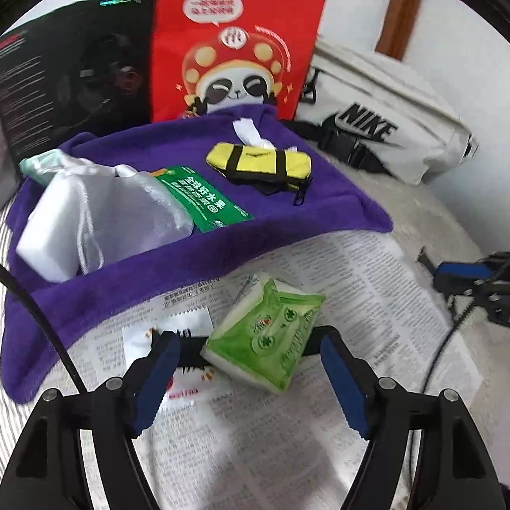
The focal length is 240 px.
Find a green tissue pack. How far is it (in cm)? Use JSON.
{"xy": [259, 342], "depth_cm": 12.9}
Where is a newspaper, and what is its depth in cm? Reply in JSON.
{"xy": [253, 448], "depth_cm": 12.0}
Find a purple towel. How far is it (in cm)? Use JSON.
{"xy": [76, 305], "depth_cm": 12.8}
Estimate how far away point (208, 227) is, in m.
0.197
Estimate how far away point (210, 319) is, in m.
0.164
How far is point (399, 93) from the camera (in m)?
0.245
